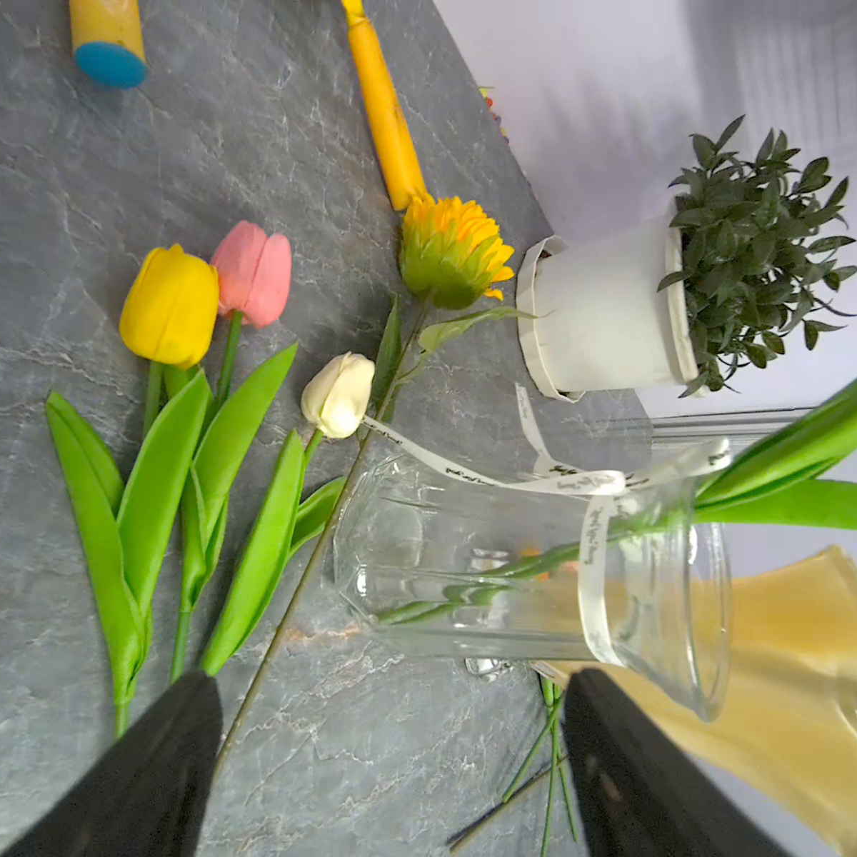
If the camera fired its flash, would the yellow vase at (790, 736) catch less of that light than the leafy potted plant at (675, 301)?
a) no
b) yes
a) no
Which of the yellow vase or the leafy potted plant has the larger y coordinate if y increases upward in the image?
a) the leafy potted plant
b) the yellow vase
a) the leafy potted plant
Viewed upside down, would the yellow vase look lower in the photo than the leafy potted plant?
a) no
b) yes
a) no
